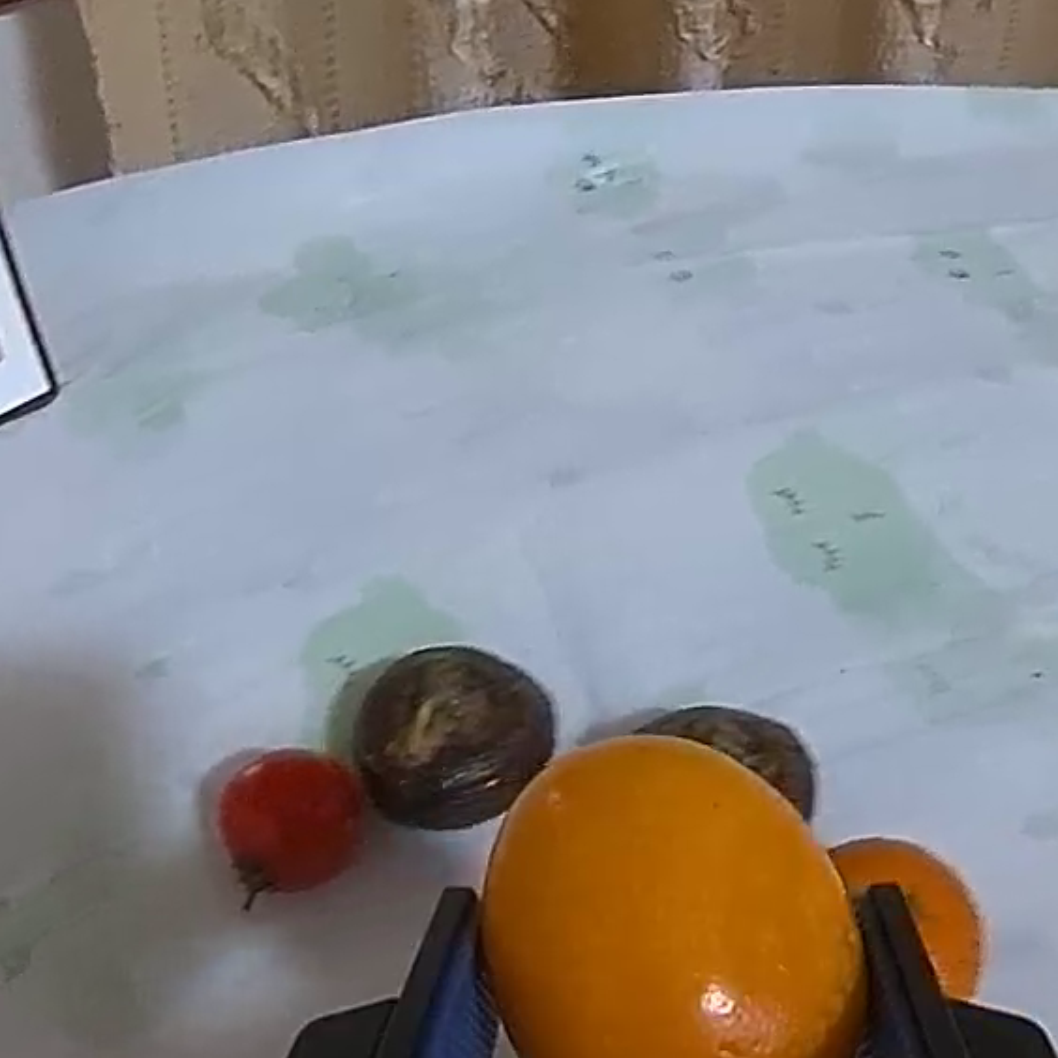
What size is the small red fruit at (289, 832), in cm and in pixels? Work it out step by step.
True size ≈ 2.7 cm
Edges: (280, 751), (296, 891)
Apparent size = sqrt((296 - 280)^2 + (891 - 751)^2) = 141 px
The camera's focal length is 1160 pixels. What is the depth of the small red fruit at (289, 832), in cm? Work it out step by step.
Depth = focal length * true size / apparent size = 1160 * 2.7 / 141 = 22.2 cm
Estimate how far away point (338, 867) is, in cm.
21.7
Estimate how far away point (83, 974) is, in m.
0.201
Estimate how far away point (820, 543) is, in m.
0.297
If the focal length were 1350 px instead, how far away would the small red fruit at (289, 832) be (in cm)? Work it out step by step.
Depth = focal length * true size / apparent size = 1350 * 2.7 / 141 = 25.9 cm
